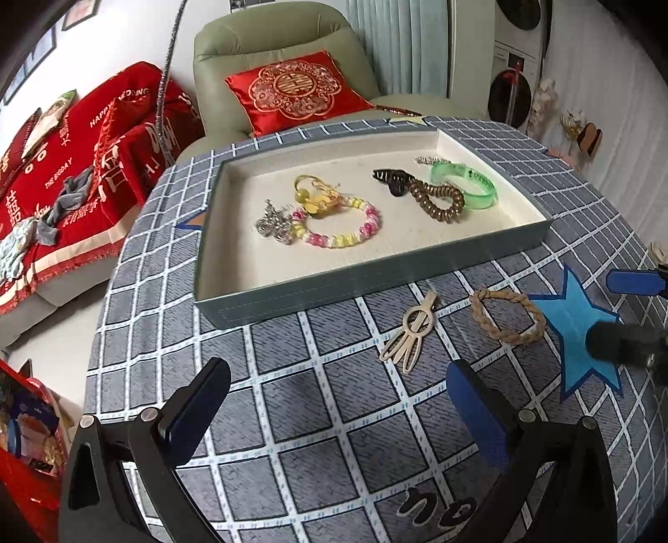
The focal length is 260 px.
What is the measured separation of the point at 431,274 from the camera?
0.578 ft

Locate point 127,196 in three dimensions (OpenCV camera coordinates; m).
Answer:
(-0.665, -0.285, 0.581)

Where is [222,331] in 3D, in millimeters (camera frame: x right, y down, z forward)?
(-80, 32, 166)

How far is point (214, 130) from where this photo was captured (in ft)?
2.637

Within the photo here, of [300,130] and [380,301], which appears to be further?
[300,130]

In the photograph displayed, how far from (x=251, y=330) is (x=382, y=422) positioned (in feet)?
0.333

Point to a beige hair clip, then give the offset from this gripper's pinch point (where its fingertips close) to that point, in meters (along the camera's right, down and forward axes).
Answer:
(411, 330), offset (0.046, -0.007, 0.022)

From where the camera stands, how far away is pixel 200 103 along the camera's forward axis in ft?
2.456

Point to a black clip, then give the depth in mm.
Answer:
(390, 178), 227 mm

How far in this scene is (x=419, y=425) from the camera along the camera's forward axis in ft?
0.397

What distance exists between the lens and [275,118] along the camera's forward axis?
66.2 cm

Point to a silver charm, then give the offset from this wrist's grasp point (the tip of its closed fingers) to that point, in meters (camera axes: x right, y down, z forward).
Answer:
(274, 224), offset (-0.054, -0.087, 0.081)

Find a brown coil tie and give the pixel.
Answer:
[439, 201]

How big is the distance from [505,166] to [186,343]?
0.436 meters

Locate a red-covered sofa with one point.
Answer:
(63,167)

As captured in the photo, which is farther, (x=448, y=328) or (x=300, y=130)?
(x=300, y=130)

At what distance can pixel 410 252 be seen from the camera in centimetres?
14.9

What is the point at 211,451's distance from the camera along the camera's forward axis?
0.116 m

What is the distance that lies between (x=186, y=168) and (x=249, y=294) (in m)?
0.361

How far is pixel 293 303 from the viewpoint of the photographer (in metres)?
0.160

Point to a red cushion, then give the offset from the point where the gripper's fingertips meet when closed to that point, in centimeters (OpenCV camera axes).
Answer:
[292,90], offset (-14.6, -67.9, 53.2)

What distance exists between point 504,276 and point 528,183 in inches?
8.07

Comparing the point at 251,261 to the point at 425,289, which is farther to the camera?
the point at 251,261
